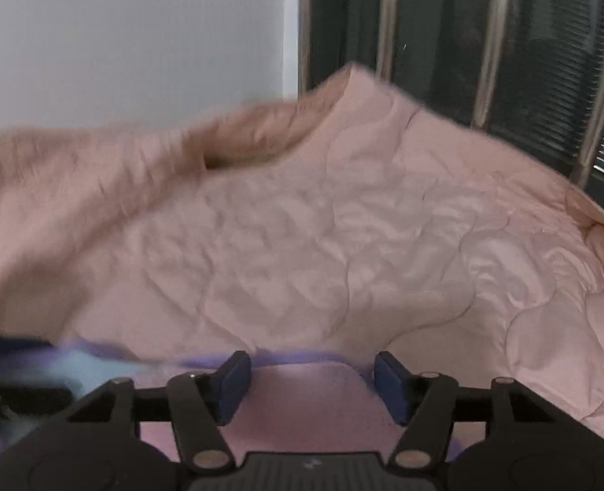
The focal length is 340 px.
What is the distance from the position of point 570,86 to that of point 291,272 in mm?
367

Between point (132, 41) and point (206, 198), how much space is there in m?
0.301

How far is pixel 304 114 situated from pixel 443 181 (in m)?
0.162

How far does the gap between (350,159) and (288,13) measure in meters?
0.398

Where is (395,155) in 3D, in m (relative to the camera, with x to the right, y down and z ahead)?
(0.098, -0.097, 0.348)

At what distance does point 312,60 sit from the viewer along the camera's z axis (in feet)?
1.530

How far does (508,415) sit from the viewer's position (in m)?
0.062

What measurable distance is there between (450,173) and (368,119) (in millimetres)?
103

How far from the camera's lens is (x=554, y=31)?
0.246m

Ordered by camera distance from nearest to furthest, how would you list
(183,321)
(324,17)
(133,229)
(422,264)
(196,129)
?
(183,321) → (422,264) → (133,229) → (196,129) → (324,17)

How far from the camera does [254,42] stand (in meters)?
0.532

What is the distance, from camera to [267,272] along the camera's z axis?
8.75 inches

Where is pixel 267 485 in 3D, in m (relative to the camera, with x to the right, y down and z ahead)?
(-0.006, 0.039, 0.046)

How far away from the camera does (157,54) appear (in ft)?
1.365

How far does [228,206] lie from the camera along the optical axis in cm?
28.5

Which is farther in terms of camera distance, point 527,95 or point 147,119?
point 147,119

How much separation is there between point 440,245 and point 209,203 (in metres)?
0.192

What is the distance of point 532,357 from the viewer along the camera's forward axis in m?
0.163

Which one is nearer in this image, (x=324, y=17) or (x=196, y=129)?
(x=196, y=129)

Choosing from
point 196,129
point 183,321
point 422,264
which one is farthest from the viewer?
point 196,129

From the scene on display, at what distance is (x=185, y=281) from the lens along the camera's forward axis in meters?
0.215

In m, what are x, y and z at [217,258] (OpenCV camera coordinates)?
(-0.058, 0.009, 0.233)

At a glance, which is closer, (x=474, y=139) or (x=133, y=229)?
(x=133, y=229)
